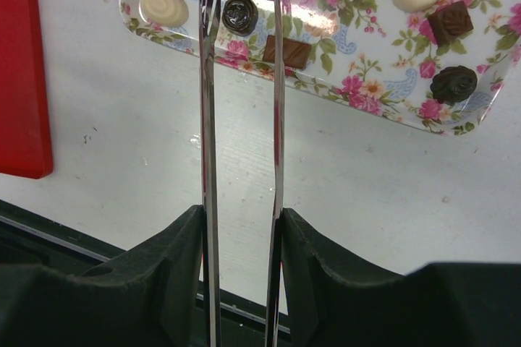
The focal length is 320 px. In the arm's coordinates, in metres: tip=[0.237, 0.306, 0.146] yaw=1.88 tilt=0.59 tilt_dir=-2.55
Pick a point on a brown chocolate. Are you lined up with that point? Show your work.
Brown chocolate: at (451, 23)
Going straight down, the gripper lands at: (271, 146)
Offset right in the image ≈ 0.123 m
Offset up in the image ≈ 0.096 m
Image right, in the arm's axes = (cos(yaw), sin(yaw)) = (cos(1.88), sin(1.88)) = (-0.304, 0.953)
Image up, in the arm's axes = (-sin(yaw), cos(yaw)) = (-0.953, -0.304)
Move = offset right × image right + offset up × image up = 0.123 × (-0.304, 0.953) + 0.096 × (-0.953, -0.304) = (-0.129, 0.088) m
Target = tip + move = (0.237, 0.306) + (-0.129, 0.088) = (0.108, 0.394) m
Length of the move = √((-0.129)² + 0.088²) = 0.156 m
Lined up (within 0.02 m)? 0.156 ≥ 0.02, so no
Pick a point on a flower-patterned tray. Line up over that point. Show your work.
Flower-patterned tray: at (376, 61)
Going straight down, the gripper lands at: (271, 146)
Offset right in the image ≈ 0.079 m
Offset up in the image ≈ 0.071 m
Image right, in the arm's axes = (cos(yaw), sin(yaw)) = (cos(1.88), sin(1.88)) = (-0.304, 0.953)
Image up, in the arm's axes = (-sin(yaw), cos(yaw)) = (-0.953, -0.304)
Move = offset right × image right + offset up × image up = 0.079 × (-0.304, 0.953) + 0.071 × (-0.953, -0.304) = (-0.092, 0.054) m
Target = tip + move = (0.237, 0.306) + (-0.092, 0.054) = (0.145, 0.360) m
Length of the move = √((-0.092)² + 0.054²) = 0.107 m
Lined up before moving (within 0.02 m)? 0.107 ≥ 0.02, so no
